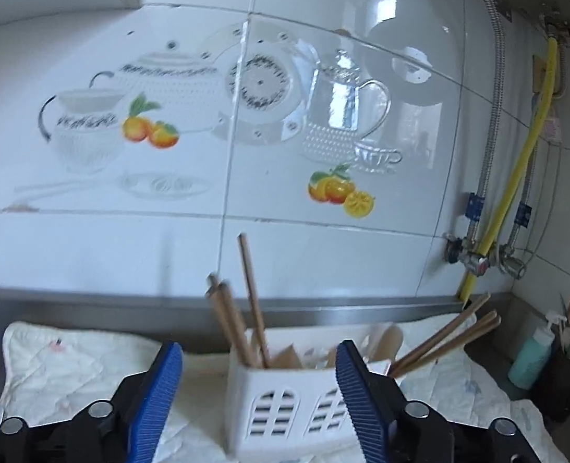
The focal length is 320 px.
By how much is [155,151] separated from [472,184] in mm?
485

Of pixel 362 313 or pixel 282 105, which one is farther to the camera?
pixel 362 313

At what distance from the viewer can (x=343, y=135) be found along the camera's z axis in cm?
39.1

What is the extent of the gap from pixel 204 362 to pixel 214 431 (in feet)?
0.300

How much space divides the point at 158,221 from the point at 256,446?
0.276m

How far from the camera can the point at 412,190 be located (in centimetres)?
44.6

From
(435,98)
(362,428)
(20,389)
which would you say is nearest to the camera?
(362,428)

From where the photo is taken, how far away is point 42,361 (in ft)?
1.014

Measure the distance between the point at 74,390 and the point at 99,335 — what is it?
0.285 feet

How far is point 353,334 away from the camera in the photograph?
0.340 m

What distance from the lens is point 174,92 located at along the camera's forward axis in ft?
1.043

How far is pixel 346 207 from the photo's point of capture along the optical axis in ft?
1.387

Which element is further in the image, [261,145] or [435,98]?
[435,98]

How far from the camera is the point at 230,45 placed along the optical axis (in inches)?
12.53

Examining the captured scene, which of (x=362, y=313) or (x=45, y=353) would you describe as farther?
(x=362, y=313)

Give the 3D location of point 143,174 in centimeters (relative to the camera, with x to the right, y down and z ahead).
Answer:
(-15.8, -6.8, 33.6)

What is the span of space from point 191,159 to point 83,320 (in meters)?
0.243

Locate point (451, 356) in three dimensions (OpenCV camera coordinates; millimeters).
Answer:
(331, 232, 531)

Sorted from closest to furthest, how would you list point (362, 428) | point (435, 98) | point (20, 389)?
point (362, 428) < point (20, 389) < point (435, 98)

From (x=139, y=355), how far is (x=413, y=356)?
1.085 feet

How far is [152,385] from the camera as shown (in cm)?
8.0

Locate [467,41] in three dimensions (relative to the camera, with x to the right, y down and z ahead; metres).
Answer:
(0.302, -0.316, 0.396)

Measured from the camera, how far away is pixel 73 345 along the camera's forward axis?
325 mm
